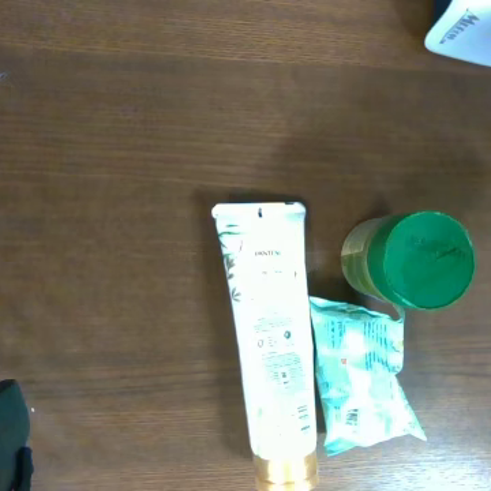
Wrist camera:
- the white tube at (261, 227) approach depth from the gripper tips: 242mm
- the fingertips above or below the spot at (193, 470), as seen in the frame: Above
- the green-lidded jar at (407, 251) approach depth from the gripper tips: 187mm
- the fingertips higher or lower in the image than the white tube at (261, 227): Lower
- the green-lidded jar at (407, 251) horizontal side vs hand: Right
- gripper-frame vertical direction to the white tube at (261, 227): Down
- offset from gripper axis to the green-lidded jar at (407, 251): Right: 101mm / down: 58mm
